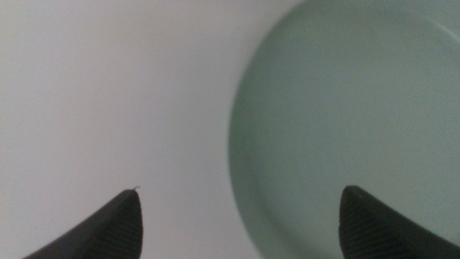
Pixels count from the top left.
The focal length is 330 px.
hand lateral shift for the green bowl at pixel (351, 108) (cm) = right 6.8
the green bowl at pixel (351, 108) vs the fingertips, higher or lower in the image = higher
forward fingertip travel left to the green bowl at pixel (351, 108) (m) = 0.084
